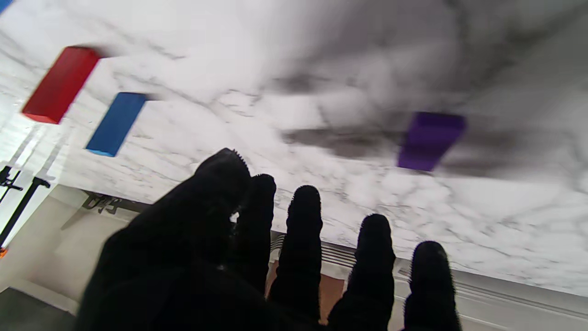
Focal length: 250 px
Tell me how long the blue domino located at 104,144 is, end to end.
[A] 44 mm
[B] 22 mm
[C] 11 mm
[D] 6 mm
[A]
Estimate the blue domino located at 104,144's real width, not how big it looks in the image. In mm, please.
18 mm
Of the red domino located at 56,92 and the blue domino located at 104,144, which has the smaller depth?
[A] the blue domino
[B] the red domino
[B]
